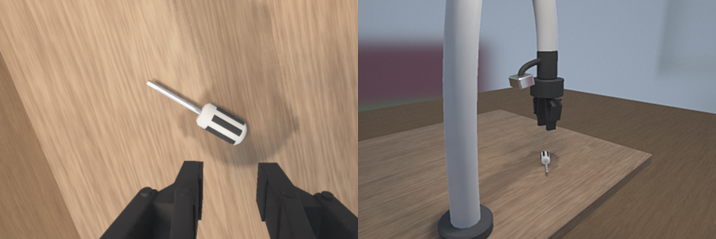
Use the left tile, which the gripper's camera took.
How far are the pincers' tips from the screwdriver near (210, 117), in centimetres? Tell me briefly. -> Around 7.4 cm to the screwdriver near (210, 117).
